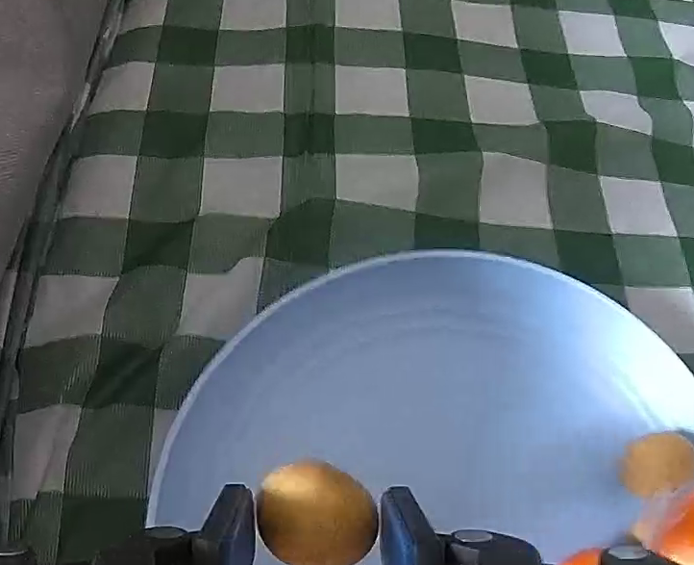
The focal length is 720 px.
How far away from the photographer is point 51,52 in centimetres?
25.1

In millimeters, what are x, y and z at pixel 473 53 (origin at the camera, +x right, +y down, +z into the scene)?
(64, -115, 344)

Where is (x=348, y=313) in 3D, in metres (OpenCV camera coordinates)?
(0.000, 0.010, 0.241)

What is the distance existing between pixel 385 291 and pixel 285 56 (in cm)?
14.5

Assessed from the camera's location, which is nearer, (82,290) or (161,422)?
(161,422)

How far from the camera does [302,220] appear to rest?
0.28m

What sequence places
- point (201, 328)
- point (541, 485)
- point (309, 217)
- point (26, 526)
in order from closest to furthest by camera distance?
point (26, 526) < point (541, 485) < point (201, 328) < point (309, 217)

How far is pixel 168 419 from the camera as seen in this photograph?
23.3 cm

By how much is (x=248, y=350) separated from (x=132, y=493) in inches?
2.40

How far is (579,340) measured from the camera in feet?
0.81

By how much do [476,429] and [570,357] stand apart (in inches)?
1.74

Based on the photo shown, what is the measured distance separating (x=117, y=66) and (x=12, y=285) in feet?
0.41

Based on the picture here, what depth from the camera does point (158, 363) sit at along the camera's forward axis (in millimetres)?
242

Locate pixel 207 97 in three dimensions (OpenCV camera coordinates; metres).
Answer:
(-0.063, -0.084, 0.312)

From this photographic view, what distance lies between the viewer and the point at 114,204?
0.28m

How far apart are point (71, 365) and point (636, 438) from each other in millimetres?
200

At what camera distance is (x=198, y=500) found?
20.3 cm

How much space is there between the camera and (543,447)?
236mm

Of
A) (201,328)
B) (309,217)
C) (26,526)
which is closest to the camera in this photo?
(26,526)

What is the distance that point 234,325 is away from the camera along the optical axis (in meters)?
0.25

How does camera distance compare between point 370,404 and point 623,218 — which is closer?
point 370,404

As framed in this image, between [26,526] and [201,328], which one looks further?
[201,328]
